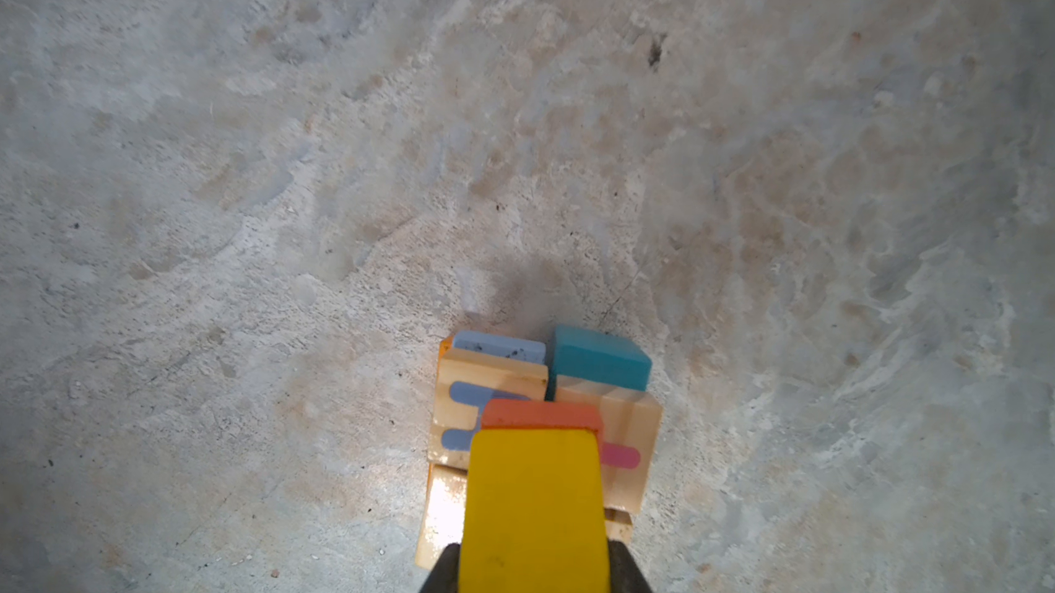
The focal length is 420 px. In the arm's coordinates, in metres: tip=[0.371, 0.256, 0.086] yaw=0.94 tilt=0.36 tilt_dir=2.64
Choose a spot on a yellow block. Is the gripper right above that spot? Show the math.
Yellow block: pixel (535, 592)
Going straight down, the gripper lands at: (527, 569)
Offset right in the picture ~ 0.002 m
Offset up in the picture ~ 0.005 m, ignoring height (the point only appears below the landing spot because of the viewpoint)
Picture right, in the arm's axes = (cos(yaw), sin(yaw)) = (cos(0.94), sin(0.94)) = (0.590, 0.808)
Picture up, in the arm's axes = (-sin(yaw), cos(yaw)) = (-0.808, 0.590)
Move = offset right * picture right + offset up * picture up = 0.002 * (0.590, 0.808) + 0.005 * (-0.808, 0.590) = (-0.003, 0.005) m
New position = tip + move = (0.371, 0.256) + (-0.003, 0.005) = (0.368, 0.261) m
Distance to move = sqrt((-0.003)**2 + 0.005**2) = 0.006 m
Lined up (within 0.02 m)? 0.006 < 0.02, so yes
